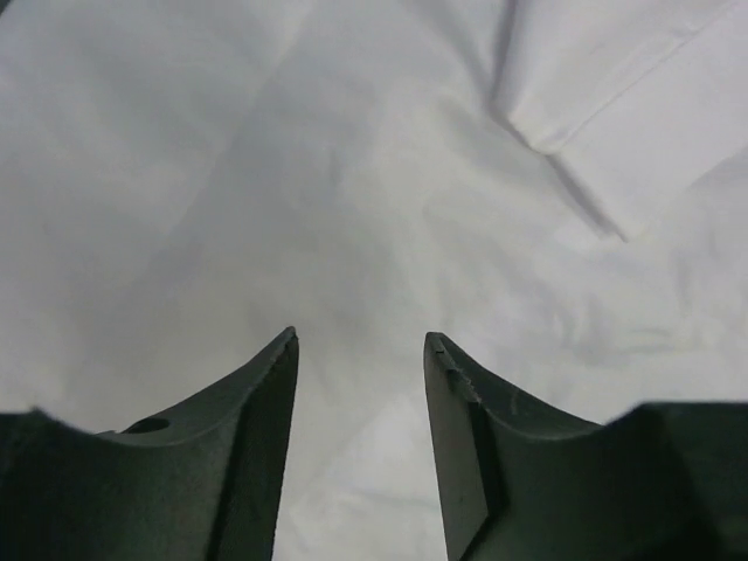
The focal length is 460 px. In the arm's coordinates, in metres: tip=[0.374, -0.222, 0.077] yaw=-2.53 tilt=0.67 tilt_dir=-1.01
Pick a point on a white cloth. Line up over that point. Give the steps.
White cloth: pixel (229, 170)
Where the gripper would land: (360, 297)
Gap right in the picture ~ -0.053 m
Gap up in the picture ~ 0.055 m
Picture right, in the arm's axes = (cos(yaw), sin(yaw)) = (cos(-2.53), sin(-2.53)) = (-0.819, -0.574)
Picture up, in the arm's axes = (-sin(yaw), cos(yaw)) = (0.574, -0.819)
Move = gap right * picture right + gap up * picture up = -0.053 * (-0.819, -0.574) + 0.055 * (0.574, -0.819) = (0.075, -0.015) m
Target = tip + move = (0.374, -0.222) + (0.075, -0.015) = (0.449, -0.237) m
Distance to move = sqrt(0.075**2 + (-0.015)**2) = 0.076 m
Lined up already (within 0.02 m)? 0.076 >= 0.02, so no
